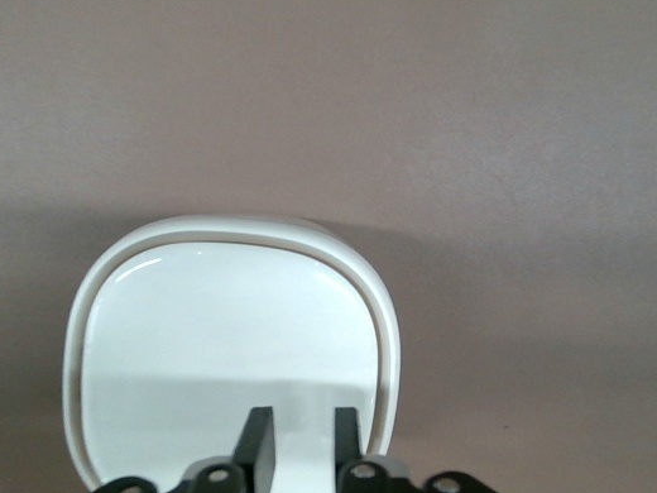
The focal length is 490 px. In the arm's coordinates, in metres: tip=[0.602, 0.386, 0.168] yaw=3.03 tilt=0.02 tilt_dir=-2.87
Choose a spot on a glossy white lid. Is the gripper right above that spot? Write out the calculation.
Glossy white lid: at (209, 317)
Where the gripper would land: (312, 385)
Offset right in the image ≈ -0.037 m
Offset up in the image ≈ 0.028 m
Image right, in the arm's axes = (cos(yaw), sin(yaw)) = (cos(3.03), sin(3.03)) = (-0.994, 0.111)
Image up, in the arm's axes = (-sin(yaw), cos(yaw)) = (-0.111, -0.994)
Move = offset right × image right + offset up × image up = -0.037 × (-0.994, 0.111) + 0.028 × (-0.111, -0.994) = (0.034, -0.032) m
Target = tip + move = (0.602, 0.386) + (0.034, -0.032) = (0.636, 0.354) m
Distance to move = √(0.034² + (-0.032)²) = 0.047 m
Lined up (within 0.02 m)? 0.047 ≥ 0.02, so no
